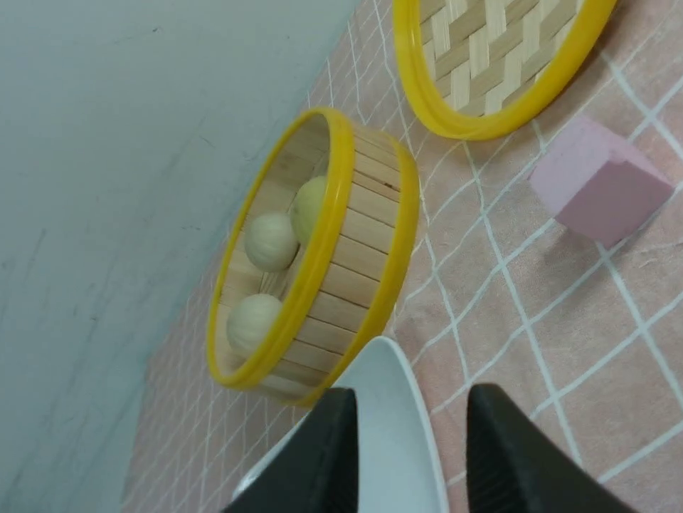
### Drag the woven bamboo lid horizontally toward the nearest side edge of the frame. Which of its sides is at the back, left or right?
left

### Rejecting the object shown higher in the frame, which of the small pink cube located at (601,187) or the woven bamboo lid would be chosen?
the small pink cube

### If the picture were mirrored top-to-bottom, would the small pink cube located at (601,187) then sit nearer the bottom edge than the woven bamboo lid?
no

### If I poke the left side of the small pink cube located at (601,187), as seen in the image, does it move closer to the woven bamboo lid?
no

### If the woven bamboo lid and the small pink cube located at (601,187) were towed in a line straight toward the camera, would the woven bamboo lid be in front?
no

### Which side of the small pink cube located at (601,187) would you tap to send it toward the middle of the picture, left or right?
right

